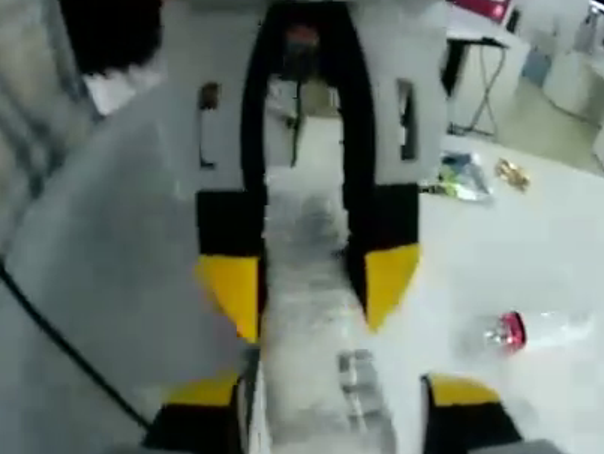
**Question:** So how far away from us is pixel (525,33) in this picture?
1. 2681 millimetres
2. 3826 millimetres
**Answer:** 1

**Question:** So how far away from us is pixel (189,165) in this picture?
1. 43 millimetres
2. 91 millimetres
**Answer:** 2

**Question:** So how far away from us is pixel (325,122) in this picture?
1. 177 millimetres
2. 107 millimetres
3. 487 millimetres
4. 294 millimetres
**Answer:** 3

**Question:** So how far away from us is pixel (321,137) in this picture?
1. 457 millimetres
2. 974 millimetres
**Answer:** 1

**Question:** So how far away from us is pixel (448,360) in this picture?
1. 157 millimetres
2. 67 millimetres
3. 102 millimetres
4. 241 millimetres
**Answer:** 4

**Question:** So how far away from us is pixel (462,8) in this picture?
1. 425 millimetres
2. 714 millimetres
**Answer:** 1

